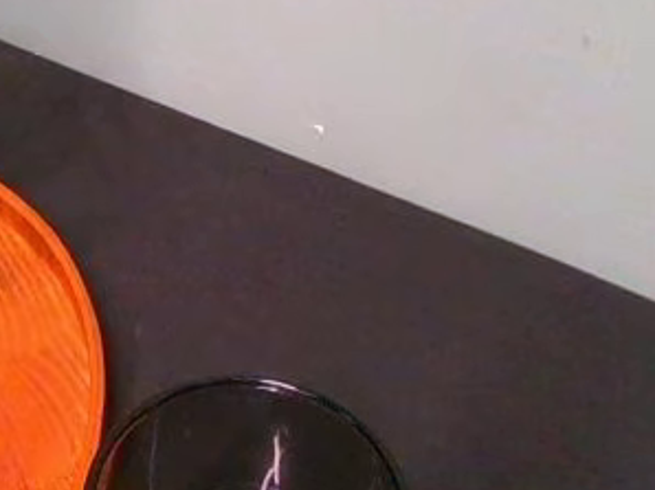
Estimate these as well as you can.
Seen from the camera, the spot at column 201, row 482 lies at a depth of 20cm.
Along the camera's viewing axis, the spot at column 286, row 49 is 40cm out.
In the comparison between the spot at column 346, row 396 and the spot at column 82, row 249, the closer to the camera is the spot at column 346, row 396.
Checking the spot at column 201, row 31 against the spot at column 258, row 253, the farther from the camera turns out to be the spot at column 201, row 31.
